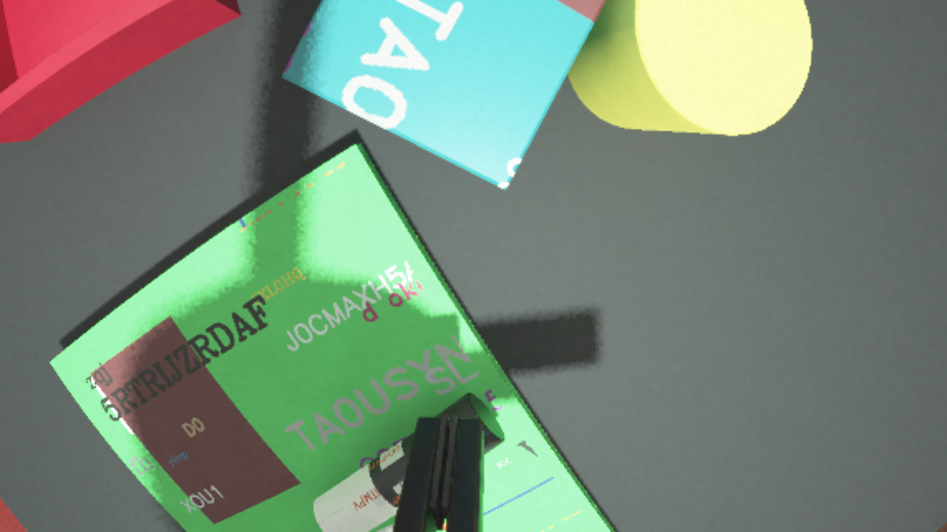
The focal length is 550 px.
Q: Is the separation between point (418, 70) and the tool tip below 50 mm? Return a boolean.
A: False
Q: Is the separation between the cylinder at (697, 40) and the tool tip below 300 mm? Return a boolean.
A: True
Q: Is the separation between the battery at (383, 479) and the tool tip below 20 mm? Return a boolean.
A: False
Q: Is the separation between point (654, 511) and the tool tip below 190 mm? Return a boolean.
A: True
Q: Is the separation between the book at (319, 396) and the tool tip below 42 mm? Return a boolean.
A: False
